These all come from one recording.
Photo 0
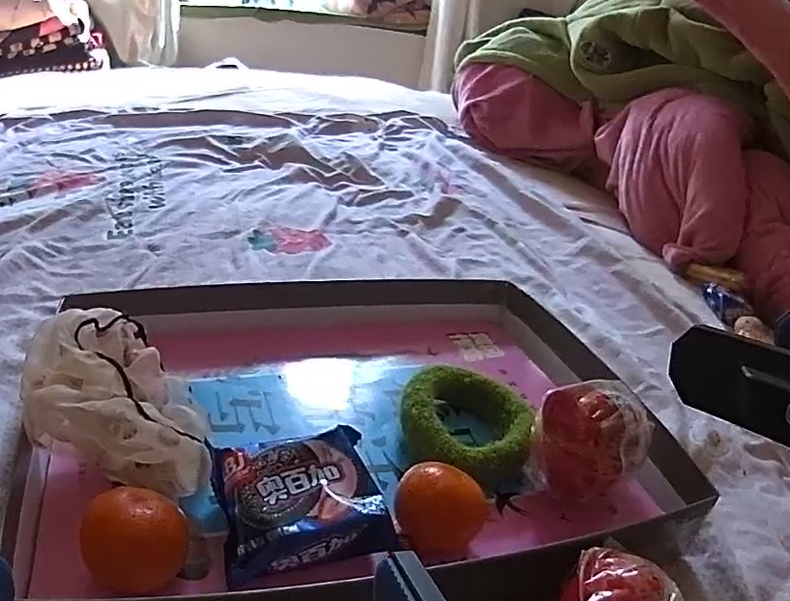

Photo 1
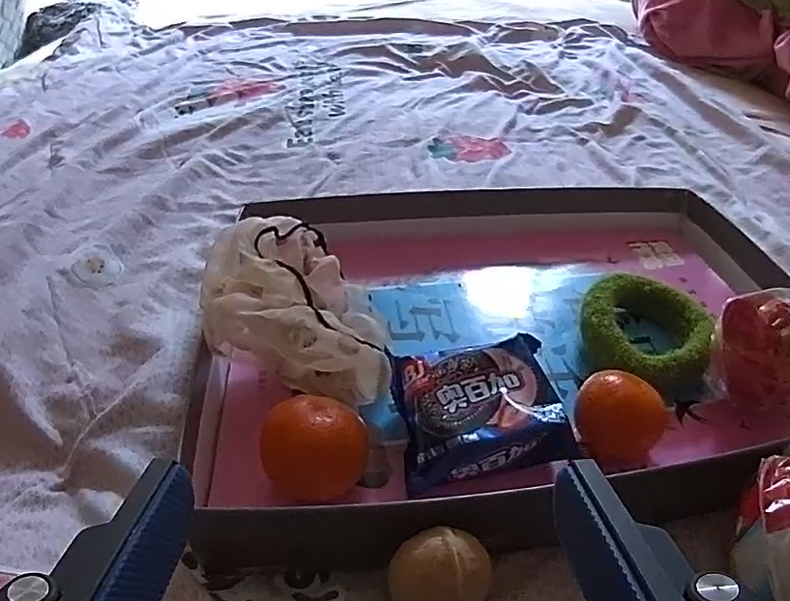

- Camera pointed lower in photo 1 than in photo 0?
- Yes.
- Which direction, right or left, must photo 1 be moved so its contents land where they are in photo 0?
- Left.
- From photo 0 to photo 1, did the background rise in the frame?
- Yes.
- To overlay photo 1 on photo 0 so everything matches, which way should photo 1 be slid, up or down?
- Down.
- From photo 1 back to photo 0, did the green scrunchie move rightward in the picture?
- No.
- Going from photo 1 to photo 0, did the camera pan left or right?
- Right.
